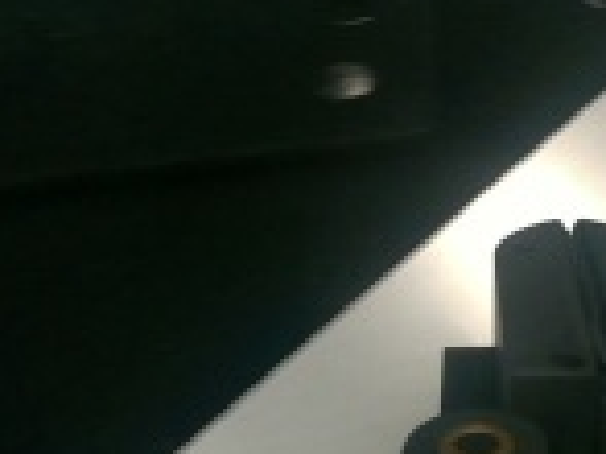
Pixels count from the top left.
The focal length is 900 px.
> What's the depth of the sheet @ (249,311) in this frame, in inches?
5.2
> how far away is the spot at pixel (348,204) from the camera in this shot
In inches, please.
5.5
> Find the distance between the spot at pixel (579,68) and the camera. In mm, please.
149
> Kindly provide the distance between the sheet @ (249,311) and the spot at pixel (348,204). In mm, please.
23
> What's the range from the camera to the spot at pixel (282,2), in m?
0.159
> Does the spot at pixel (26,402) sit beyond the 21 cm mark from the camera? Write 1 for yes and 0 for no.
0
